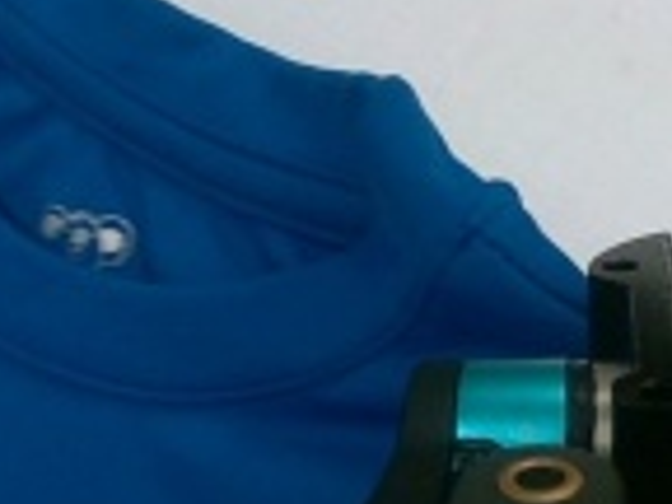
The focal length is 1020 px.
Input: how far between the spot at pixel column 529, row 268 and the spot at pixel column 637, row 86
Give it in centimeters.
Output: Roughly 6.0 centimeters in a straight line.
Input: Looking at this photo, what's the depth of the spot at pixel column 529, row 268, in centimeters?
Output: About 17.3 centimeters from the camera.
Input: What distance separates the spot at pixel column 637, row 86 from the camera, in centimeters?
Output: That's 20.8 centimeters.
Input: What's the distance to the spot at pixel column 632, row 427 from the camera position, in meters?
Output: That's 0.082 meters.
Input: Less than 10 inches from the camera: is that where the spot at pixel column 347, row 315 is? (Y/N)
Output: Y
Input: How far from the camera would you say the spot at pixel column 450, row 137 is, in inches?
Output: Around 8.3 inches.
